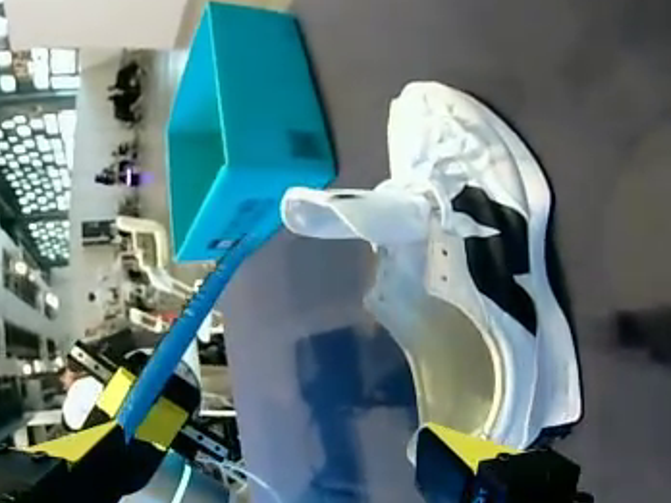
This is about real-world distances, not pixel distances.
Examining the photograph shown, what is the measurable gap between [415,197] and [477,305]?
0.076m

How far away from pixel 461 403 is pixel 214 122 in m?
0.748

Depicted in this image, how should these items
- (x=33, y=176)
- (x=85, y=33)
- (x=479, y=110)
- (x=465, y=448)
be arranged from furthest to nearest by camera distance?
(x=33, y=176)
(x=85, y=33)
(x=479, y=110)
(x=465, y=448)

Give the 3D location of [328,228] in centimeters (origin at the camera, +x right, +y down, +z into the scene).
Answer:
(-0.4, -1.4, 25.0)

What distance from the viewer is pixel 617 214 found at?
0.711 feet

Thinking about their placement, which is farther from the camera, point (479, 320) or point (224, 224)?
point (224, 224)

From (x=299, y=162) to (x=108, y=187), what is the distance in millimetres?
7028

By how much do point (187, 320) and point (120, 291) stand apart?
6.837 m

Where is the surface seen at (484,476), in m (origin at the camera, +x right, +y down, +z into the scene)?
(0.034, 0.047, 0.074)

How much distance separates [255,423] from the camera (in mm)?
793

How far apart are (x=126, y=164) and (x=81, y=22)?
271.5 cm

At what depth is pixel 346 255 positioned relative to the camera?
19.22 inches

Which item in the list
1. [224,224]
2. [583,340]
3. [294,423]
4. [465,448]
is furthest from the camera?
[294,423]

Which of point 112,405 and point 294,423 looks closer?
point 112,405

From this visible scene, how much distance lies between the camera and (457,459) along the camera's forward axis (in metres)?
0.088

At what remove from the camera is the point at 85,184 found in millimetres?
6043

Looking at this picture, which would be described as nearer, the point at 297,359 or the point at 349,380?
the point at 349,380

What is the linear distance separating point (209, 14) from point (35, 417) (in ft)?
25.206

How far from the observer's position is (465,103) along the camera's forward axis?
0.908 feet

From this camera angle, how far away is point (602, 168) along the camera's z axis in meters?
0.224

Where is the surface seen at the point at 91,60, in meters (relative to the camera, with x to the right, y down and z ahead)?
(-3.966, -3.379, 5.436)

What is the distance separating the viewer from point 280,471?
682 mm

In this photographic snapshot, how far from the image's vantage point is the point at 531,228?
251mm
